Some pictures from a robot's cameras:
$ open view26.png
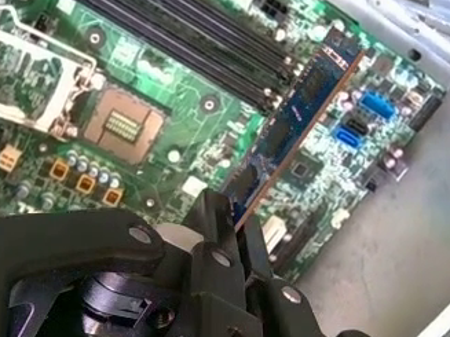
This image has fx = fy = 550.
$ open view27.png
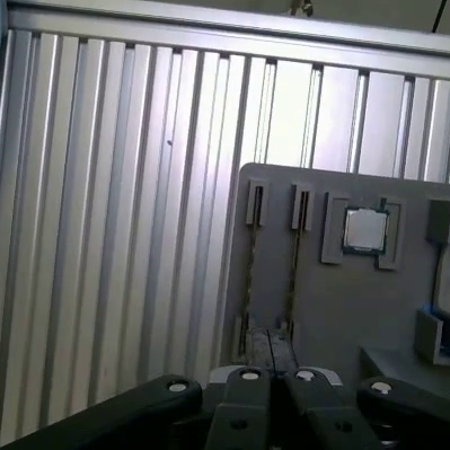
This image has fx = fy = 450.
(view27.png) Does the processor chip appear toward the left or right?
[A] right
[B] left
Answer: [A] right
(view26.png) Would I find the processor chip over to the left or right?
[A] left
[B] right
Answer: [A] left
